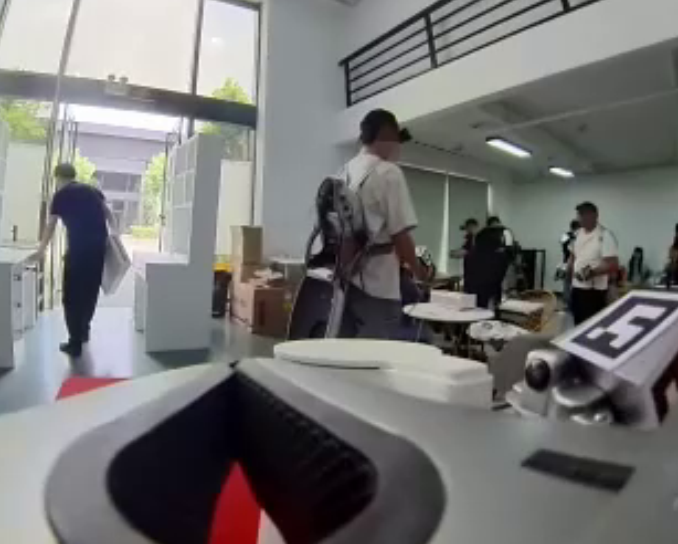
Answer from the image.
Prompt: How far away does the surface at (56, 339) sit from the point where this was shot (centimeters)? Digits only.
Response: 187

Prompt: How far away from the viewer does the surface at (292, 111) sit (centimeters)? Digits only.
Response: 331

Prompt: Seen from the camera, which is farther off, the surface at (411, 96) or the surface at (47, 105)?
Response: surface at (411, 96)

Prompt: Could you estimate how far the surface at (126, 213) is from the camera (centimeters)? Digits only.
Response: 276

Prompt: Estimate how far from the lens the surface at (175, 47) is. Report lengths in centimeters. Digits only.
Response: 255

Prompt: Would you say the surface at (179, 54) sits under 100 cm away from the camera? (yes/no)
Response: No

